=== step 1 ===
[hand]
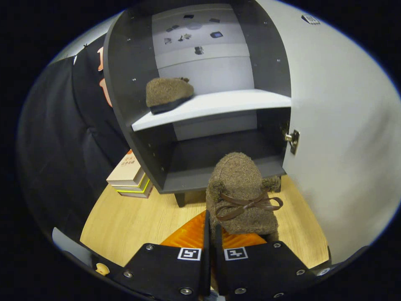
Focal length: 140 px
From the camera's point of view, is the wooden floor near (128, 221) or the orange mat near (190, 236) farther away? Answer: The wooden floor
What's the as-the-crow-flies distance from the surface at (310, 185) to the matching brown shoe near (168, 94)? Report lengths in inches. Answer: 13.2 inches
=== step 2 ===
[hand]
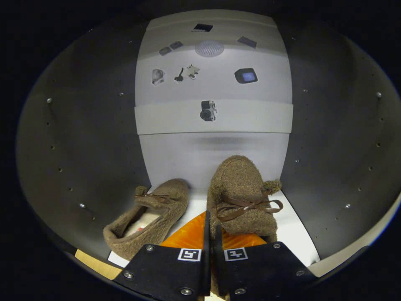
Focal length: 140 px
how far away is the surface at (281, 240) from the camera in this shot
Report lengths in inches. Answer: 5.5 inches
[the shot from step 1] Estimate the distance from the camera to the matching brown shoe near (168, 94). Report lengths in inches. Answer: 9.7 inches
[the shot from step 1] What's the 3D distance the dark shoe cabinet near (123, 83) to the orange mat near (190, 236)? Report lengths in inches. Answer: 12.2 inches
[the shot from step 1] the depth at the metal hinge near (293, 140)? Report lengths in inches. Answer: 8.8 inches
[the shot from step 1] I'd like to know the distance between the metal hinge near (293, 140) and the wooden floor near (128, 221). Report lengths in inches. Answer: 21.8 inches
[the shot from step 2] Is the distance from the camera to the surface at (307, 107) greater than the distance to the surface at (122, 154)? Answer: No
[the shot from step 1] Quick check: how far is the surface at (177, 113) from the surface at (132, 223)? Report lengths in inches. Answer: 16.5 inches
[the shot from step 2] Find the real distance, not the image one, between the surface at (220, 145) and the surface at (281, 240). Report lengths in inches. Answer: 9.2 inches
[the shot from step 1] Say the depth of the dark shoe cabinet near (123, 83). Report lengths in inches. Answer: 8.6 inches
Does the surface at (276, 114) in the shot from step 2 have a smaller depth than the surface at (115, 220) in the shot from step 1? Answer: Yes
